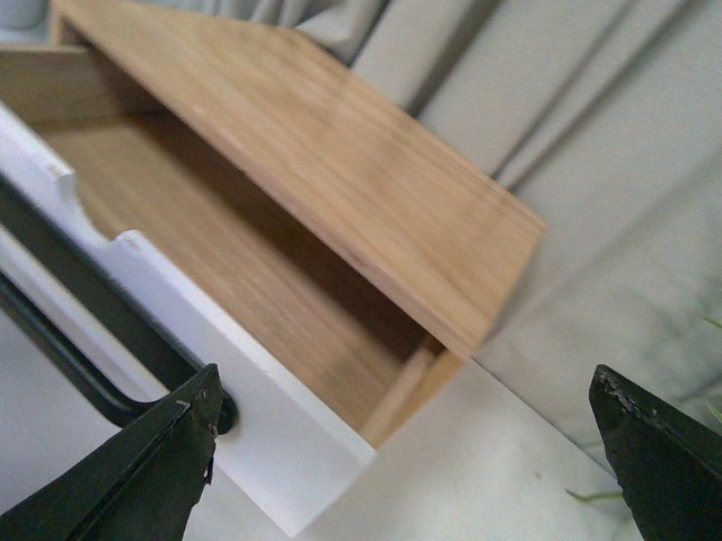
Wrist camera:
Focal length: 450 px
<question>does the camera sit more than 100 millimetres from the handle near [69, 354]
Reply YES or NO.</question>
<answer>YES</answer>
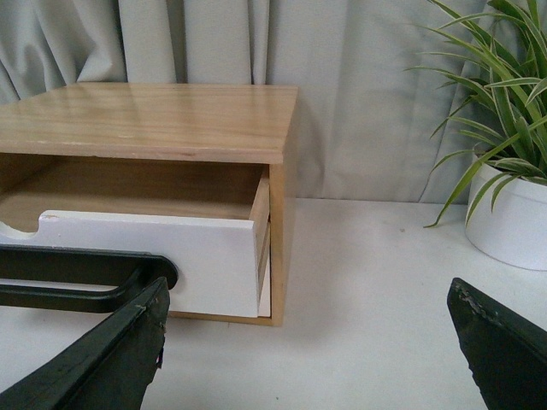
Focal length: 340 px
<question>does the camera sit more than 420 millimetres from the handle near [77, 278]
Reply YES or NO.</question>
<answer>NO</answer>
